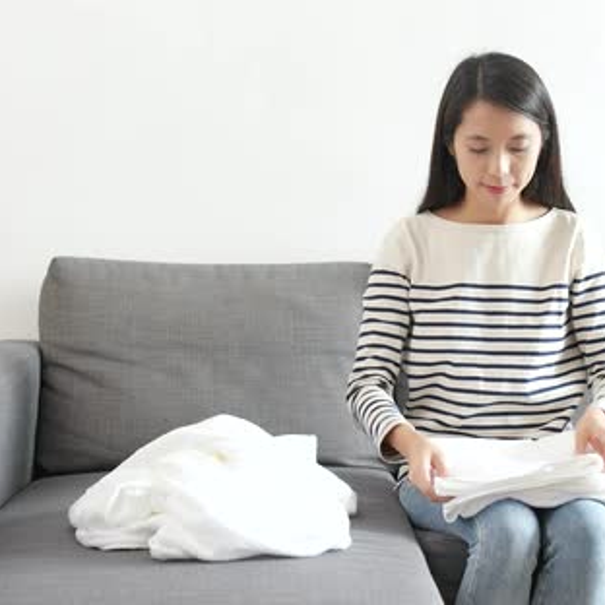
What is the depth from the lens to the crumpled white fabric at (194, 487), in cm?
171.6
